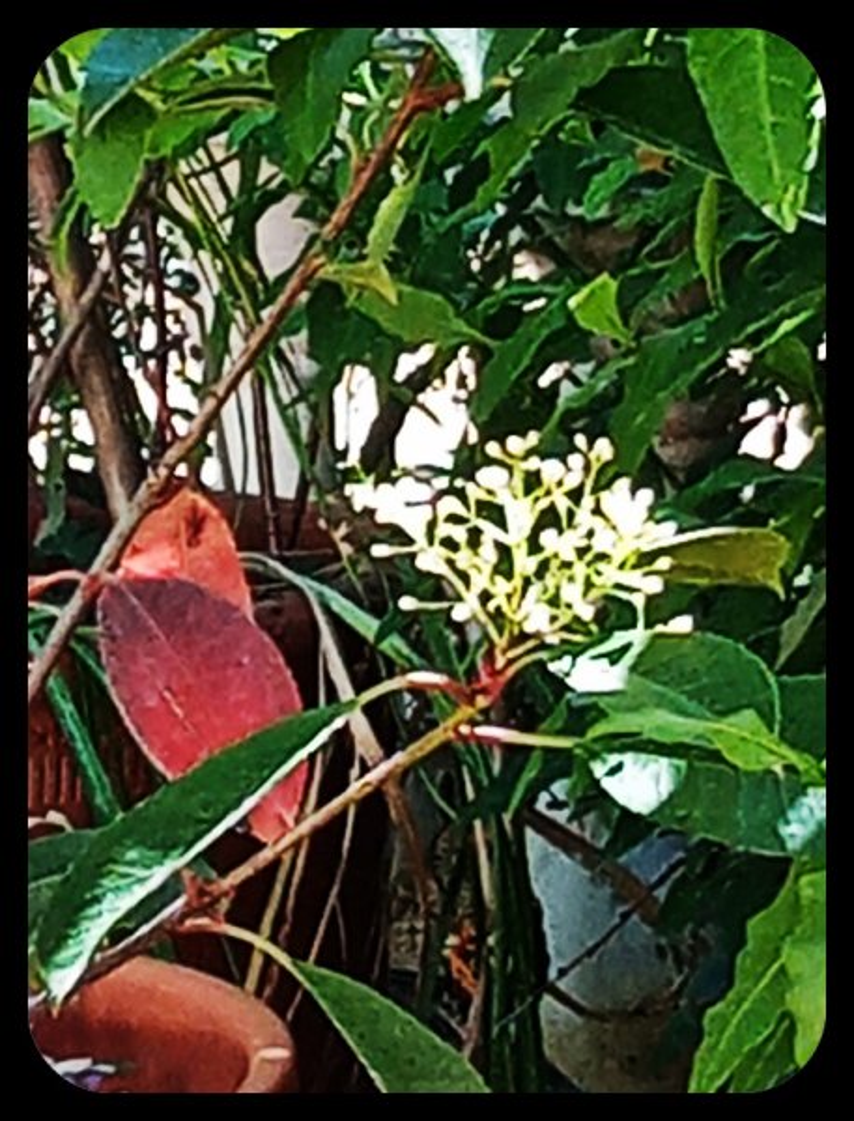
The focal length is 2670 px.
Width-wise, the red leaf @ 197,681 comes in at 0.042 m.
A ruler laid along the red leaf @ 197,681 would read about 0.076 m.
